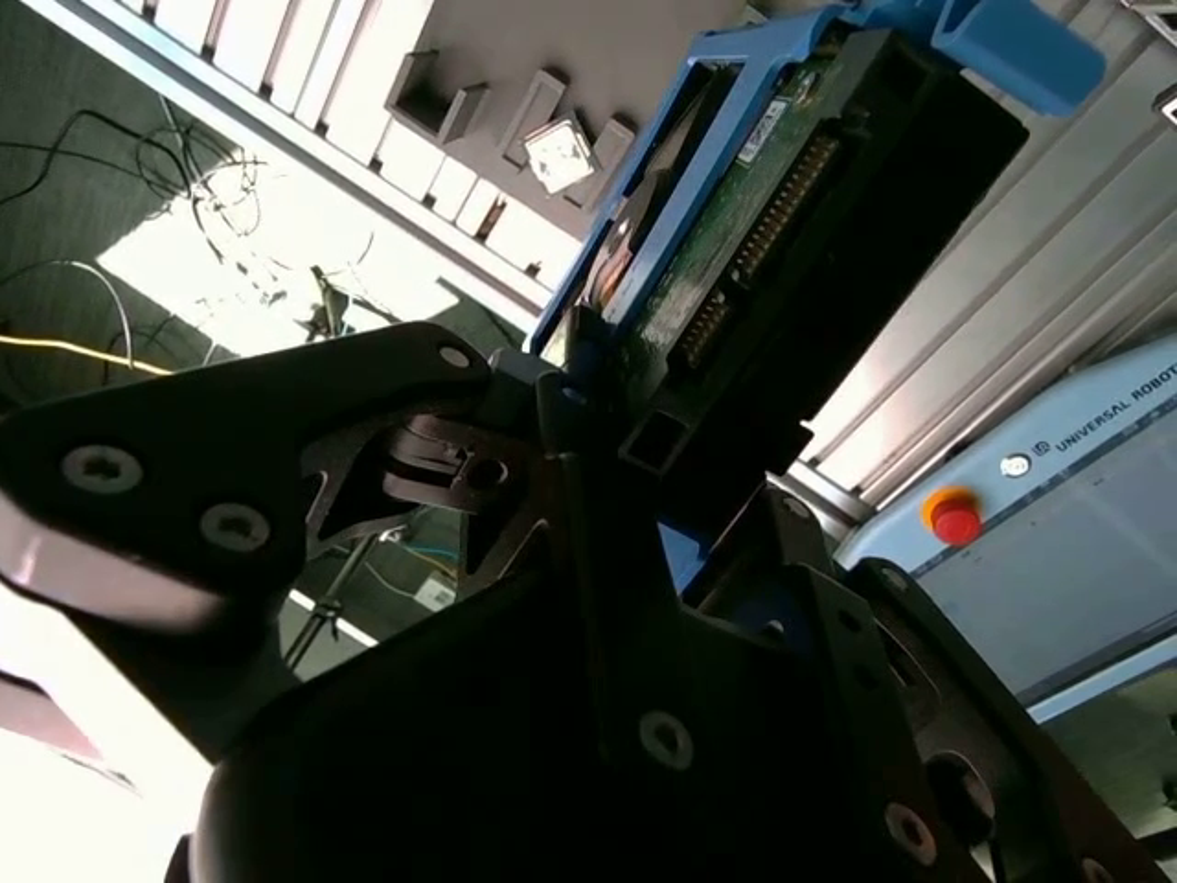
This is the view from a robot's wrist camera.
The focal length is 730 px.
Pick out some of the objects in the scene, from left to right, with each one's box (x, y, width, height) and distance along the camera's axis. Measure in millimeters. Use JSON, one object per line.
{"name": "small silver metal part", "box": [61, 445, 82, 50], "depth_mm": 70}
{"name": "small silver metal part", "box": [200, 502, 70, 50], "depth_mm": 71}
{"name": "small silver metal part", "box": [522, 116, 76, 79], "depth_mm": 423}
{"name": "small silver metal part", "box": [640, 710, 53, 61], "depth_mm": 69}
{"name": "small silver metal part", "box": [885, 802, 53, 64], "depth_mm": 72}
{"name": "small silver metal part", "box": [1000, 453, 32, 25], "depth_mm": 458}

